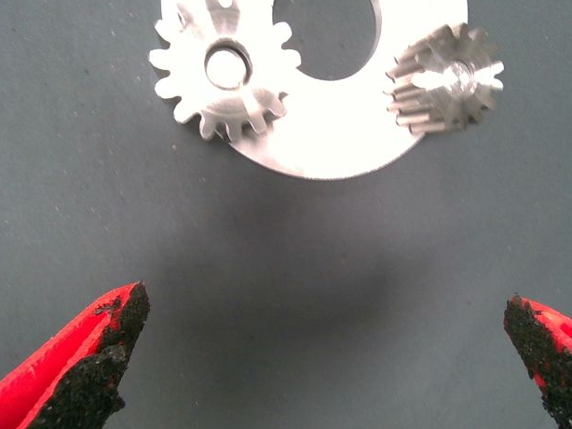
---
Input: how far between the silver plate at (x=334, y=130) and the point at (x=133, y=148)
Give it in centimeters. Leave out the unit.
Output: 8.7
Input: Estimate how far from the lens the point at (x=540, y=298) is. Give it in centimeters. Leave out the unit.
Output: 21.9
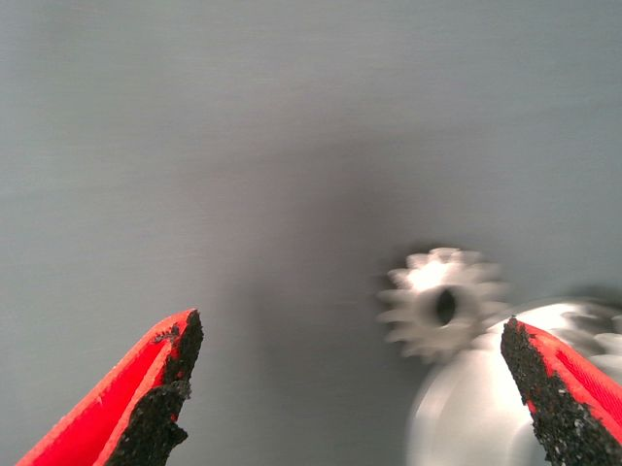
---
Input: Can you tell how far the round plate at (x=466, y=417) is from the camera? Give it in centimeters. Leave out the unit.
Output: 16.6
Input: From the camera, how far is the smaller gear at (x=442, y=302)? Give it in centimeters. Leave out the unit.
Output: 16.4
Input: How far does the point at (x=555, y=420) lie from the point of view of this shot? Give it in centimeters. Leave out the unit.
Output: 7.5
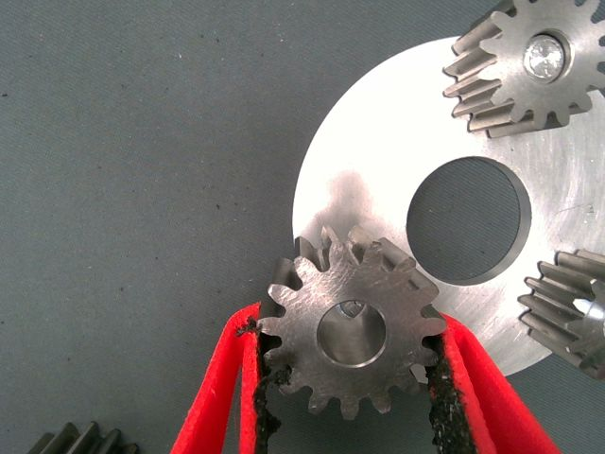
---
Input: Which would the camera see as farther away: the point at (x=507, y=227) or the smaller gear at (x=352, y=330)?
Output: point at (x=507, y=227)
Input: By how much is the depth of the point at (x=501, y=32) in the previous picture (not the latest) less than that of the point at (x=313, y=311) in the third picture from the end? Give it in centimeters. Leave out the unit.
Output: 3.1
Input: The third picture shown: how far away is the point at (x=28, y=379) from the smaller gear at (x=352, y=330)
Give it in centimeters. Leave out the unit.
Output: 14.7
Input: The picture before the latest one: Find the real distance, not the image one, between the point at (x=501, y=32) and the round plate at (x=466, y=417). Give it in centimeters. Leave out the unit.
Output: 16.6
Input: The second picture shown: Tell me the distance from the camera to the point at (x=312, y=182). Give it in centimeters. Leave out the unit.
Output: 16.0
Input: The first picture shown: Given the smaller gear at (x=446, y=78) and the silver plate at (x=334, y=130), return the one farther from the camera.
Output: silver plate
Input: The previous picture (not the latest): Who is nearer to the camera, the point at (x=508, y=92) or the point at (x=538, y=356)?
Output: point at (x=538, y=356)
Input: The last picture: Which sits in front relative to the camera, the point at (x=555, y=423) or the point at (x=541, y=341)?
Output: point at (x=541, y=341)
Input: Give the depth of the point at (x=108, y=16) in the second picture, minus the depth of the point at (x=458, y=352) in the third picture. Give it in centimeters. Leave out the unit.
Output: 7.6
